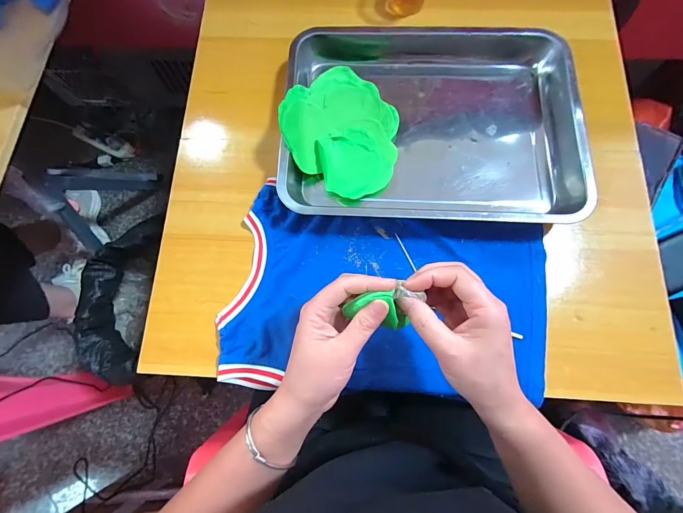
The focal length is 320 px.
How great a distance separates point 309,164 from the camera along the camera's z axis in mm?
393

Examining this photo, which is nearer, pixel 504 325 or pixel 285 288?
pixel 504 325

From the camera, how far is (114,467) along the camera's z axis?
802mm

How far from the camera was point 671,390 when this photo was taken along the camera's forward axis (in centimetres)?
34.3

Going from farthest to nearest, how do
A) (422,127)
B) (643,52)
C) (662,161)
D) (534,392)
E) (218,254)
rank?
(643,52) → (662,161) → (422,127) → (218,254) → (534,392)

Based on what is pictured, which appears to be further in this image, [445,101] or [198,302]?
[445,101]

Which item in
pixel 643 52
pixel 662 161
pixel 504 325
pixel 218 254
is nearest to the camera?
pixel 504 325

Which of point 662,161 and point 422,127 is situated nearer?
point 422,127

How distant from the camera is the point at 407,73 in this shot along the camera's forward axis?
0.47 metres

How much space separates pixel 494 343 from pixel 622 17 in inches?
32.98

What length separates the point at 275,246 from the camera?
1.272 ft

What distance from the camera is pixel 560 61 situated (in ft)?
1.45

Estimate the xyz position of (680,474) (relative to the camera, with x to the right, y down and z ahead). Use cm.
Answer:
(88.0, 56.5, 82.8)

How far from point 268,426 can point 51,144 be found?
141.1cm

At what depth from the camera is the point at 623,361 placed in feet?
1.16

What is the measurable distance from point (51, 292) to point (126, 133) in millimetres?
569

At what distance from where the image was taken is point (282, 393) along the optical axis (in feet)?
0.83

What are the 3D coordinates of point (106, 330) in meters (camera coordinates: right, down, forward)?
(-0.438, 0.139, 0.596)

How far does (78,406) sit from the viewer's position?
0.70m

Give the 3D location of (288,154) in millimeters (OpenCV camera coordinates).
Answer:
(-63, -121, 379)

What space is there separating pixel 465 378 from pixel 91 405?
0.85m

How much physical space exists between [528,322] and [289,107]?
376 millimetres

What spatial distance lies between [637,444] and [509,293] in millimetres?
840
